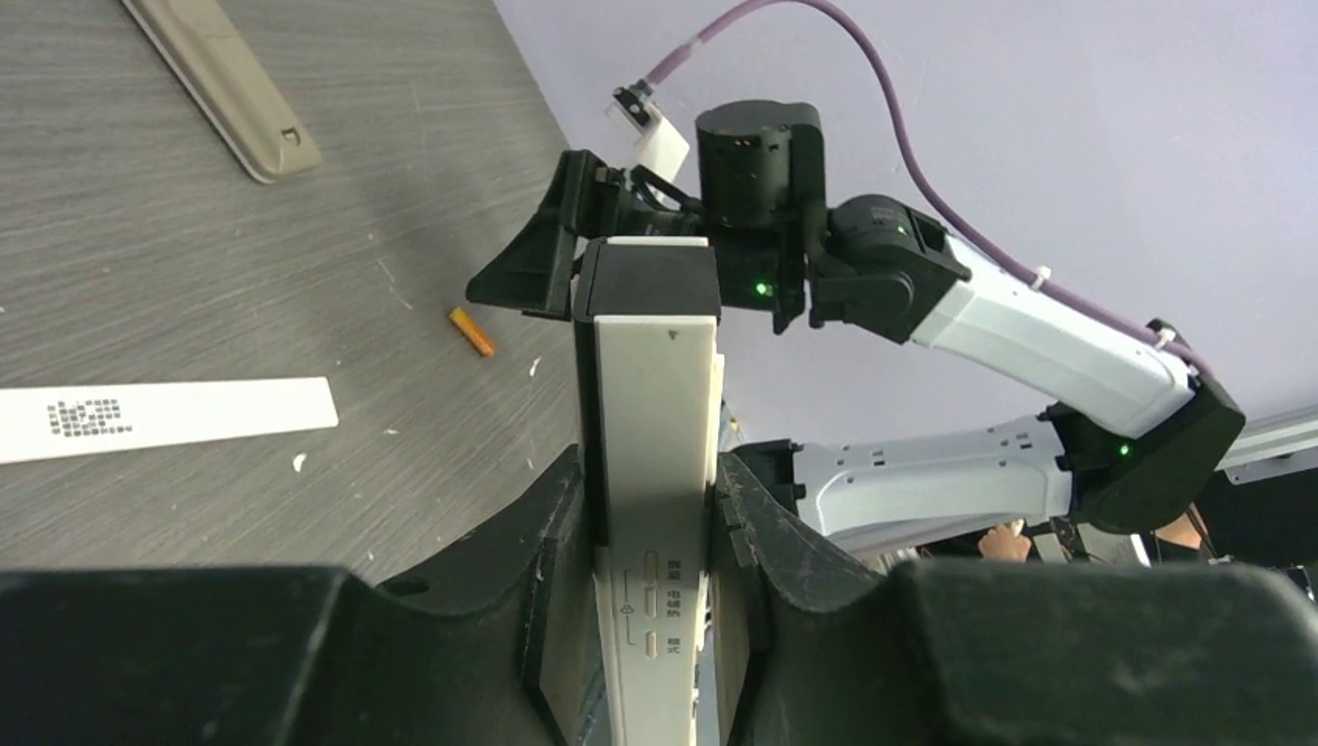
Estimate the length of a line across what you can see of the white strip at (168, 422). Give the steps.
Actual span ≈ 2.8 cm
Opposite edges: (167, 384), (169, 445)
Apparent span = √((169 − 167)² + (445 − 384)²) = 61 px
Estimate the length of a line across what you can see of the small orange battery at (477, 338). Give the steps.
Actual span ≈ 4.2 cm
Opposite edges: (454, 311), (491, 354)
Apparent span = √((491 − 454)² + (354 − 311)²) = 57 px
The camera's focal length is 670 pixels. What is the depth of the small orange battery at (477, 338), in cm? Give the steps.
Distance = focal length × actual span / apparent span = 670 × 4.2 / 57 = 49.4 cm
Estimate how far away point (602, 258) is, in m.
0.110
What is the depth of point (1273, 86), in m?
0.611
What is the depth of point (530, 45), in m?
0.746
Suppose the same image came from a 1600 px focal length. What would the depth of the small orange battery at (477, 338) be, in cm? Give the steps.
Distance = focal length × actual span / apparent span = 1600 × 4.2 / 57 = 117.9 cm
